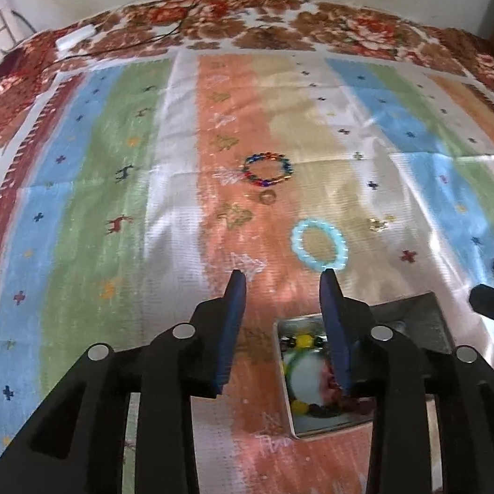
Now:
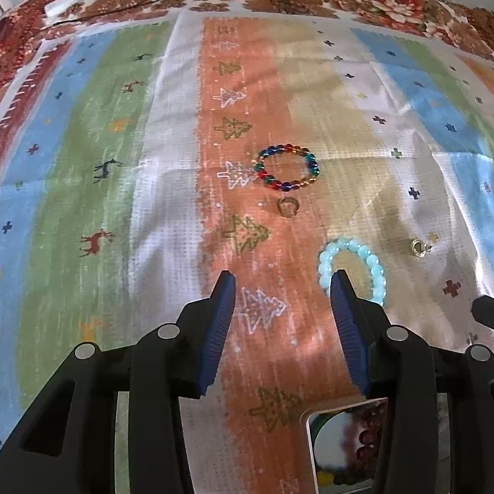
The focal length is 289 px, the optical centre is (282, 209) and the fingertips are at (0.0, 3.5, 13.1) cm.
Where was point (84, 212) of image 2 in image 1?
[108, 203]
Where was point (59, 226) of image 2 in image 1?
[86, 214]
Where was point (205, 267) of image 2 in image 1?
[203, 239]
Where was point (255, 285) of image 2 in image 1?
[242, 250]
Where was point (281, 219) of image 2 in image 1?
[262, 206]
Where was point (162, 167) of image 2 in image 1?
[170, 171]
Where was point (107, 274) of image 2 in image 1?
[126, 245]
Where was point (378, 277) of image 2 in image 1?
[340, 245]
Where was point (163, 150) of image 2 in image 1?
[170, 159]
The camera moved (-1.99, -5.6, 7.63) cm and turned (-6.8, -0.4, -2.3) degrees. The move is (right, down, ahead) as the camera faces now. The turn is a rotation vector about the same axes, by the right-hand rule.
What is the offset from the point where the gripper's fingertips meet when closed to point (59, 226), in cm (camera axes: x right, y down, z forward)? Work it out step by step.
Same point in image 1: (86, 214)
Lens distortion: too large to triangulate
Depth ≈ 22.3 cm
Right of the camera ≈ -22.0 cm
Down from the camera ≈ 1.7 cm
From the fingertips = (right, down, depth) − fingertips = (-22.0, 1.7, 22.3) − (0.0, 3.5, 13.1) = (-22.0, -1.8, 9.2) cm
Is that point where the fingertips would close? no
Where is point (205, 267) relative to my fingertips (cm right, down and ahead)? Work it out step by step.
Same point in image 1: (203, 239)
Lens distortion: small
Corrected for the turn = (203, 239) rotated by (6.8, 0.4, 2.3) degrees = (205, 201)
Parallax in y = 201 − 267 = -66 px
Pixels from centre = 201 − 209 = -8 px
Depth = (focal length × move down − pixels from centre × move ahead) / parallax = (289 × (-5.6) − (-8) × 7.63) / (-66) = (-1618.4 − (-61.04)) / (-66) = -1557.36 / (-66) = 23.6 cm
Right of the camera ≈ -6.5 cm
Down from the camera ≈ 5.0 cm
From the fingertips = (right, down, depth) − fingertips = (-6.5, 5.0, 23.6) − (0.0, 3.5, 13.1) = (-6.5, 1.5, 10.5) cm
Is that point where the fingertips would close? no
